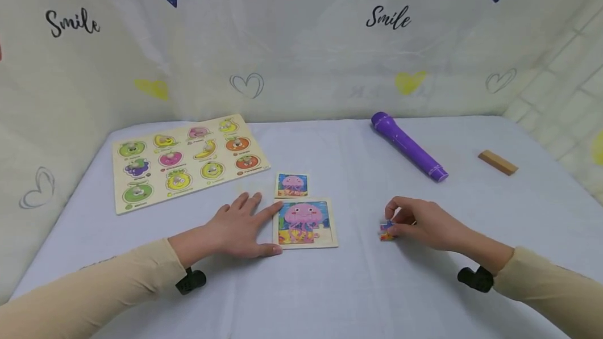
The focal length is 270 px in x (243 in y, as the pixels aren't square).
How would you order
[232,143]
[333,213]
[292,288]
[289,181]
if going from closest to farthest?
[292,288] < [333,213] < [289,181] < [232,143]

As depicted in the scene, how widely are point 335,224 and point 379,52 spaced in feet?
1.400

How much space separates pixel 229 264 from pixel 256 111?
42.4 centimetres

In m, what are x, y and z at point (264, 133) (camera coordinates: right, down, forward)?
(-0.089, -0.096, 0.646)

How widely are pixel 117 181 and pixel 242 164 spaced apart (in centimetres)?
24.7

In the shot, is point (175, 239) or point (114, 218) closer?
point (175, 239)

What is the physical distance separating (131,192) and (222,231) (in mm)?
270

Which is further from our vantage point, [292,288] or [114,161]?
[114,161]

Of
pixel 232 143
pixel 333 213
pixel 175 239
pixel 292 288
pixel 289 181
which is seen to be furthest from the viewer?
pixel 232 143

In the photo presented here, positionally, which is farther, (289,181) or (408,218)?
(289,181)

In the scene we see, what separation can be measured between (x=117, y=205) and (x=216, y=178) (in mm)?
183

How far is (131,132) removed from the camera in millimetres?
638

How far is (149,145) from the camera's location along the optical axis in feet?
1.999

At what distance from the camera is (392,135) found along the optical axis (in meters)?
0.619

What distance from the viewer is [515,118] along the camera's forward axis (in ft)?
2.270

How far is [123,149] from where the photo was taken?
0.598 metres

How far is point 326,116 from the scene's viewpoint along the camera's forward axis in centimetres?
70.1

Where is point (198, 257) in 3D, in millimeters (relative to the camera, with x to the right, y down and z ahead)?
(-130, 123, 340)

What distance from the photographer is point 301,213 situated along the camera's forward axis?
1.603 feet

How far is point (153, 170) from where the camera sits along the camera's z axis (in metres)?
0.557

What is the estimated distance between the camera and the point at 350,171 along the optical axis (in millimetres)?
569

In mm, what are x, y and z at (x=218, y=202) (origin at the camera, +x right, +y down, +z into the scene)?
(-155, 69, 502)

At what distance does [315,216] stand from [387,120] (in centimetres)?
32.2
